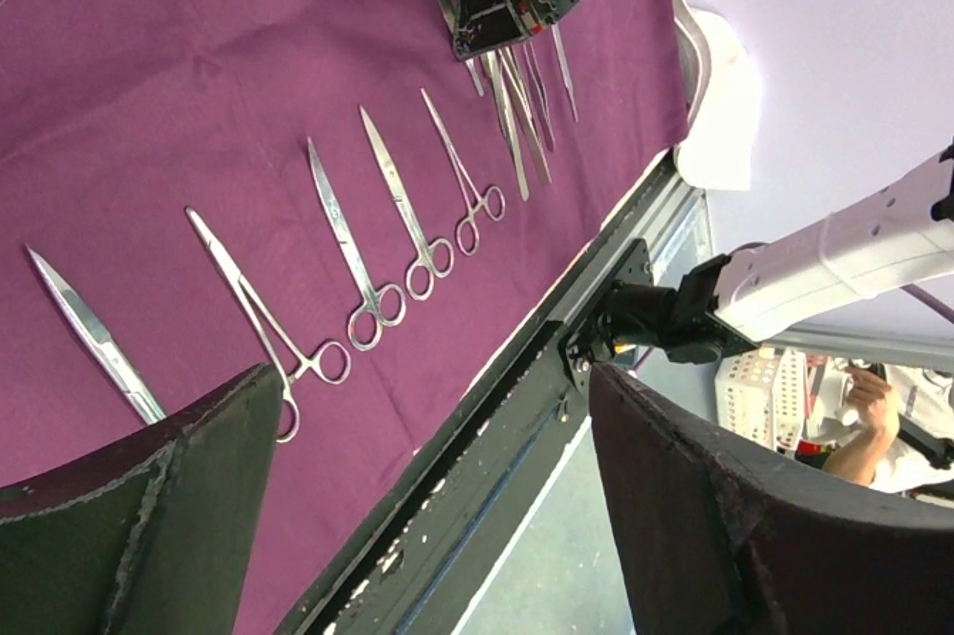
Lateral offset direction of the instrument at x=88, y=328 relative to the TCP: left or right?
left

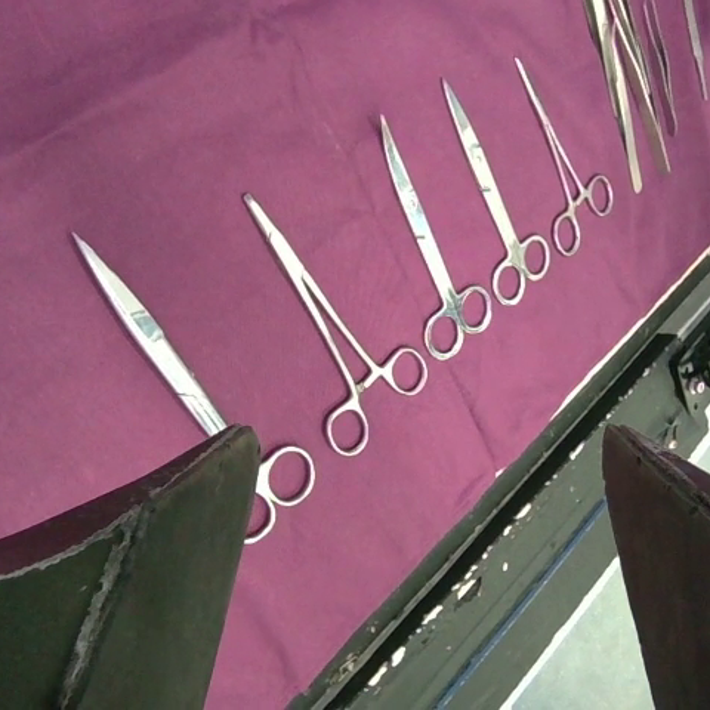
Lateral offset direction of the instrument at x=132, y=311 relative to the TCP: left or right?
left

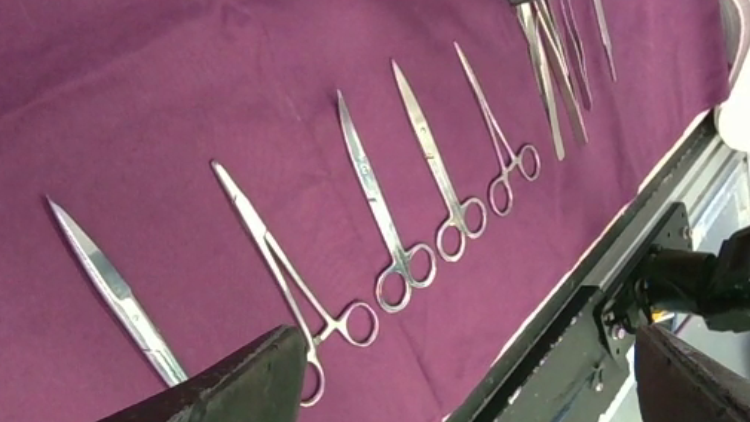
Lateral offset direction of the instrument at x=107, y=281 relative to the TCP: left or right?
left

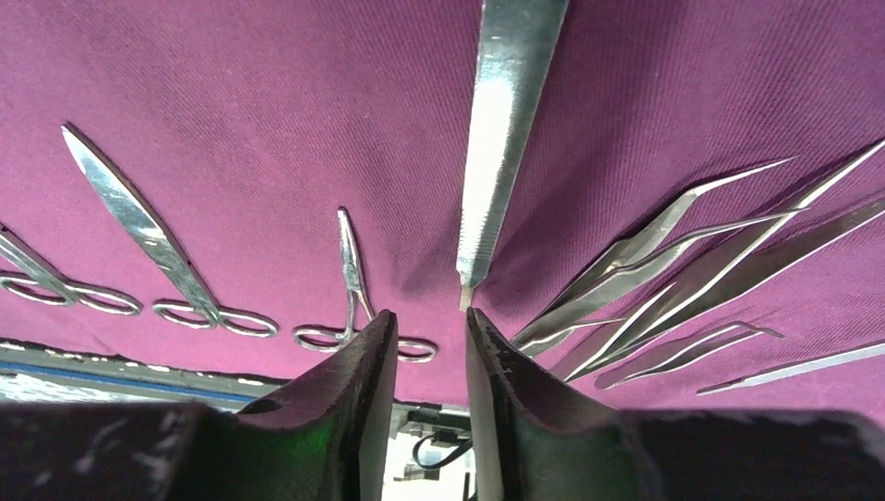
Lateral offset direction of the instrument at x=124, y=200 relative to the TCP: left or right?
left

